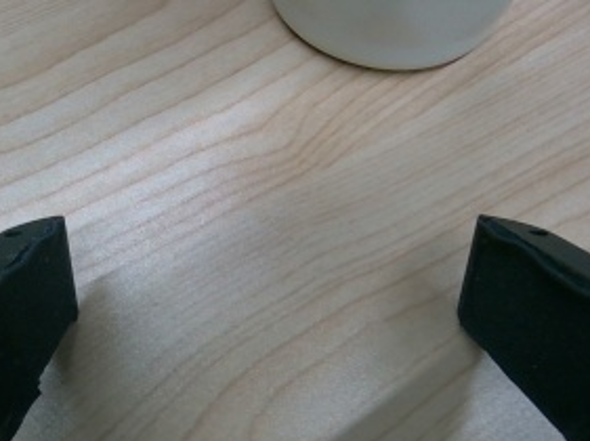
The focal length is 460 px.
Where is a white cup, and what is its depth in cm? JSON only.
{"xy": [381, 34], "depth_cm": 11.3}
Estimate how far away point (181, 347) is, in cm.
9.4
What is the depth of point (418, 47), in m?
0.116
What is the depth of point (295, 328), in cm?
9.6
